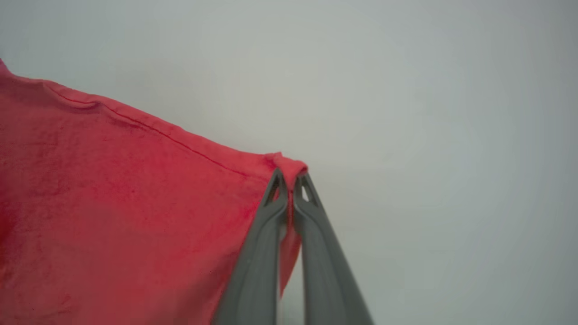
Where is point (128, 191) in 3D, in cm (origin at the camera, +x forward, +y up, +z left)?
(20.9, -3.1, 15.2)

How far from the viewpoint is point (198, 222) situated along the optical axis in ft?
0.64

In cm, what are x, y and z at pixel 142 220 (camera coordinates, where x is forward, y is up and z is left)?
(20.1, -5.7, 13.4)

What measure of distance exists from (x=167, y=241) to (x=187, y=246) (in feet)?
0.07

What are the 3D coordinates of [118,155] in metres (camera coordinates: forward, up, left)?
(0.217, 0.004, 0.168)

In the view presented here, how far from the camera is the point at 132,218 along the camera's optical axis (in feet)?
0.66

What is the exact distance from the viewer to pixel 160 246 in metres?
0.20

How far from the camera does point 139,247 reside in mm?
195

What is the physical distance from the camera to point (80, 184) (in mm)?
205

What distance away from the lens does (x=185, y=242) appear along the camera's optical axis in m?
0.19

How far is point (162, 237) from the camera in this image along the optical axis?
0.20 meters

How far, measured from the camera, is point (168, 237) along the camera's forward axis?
196 millimetres

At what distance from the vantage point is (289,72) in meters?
0.34
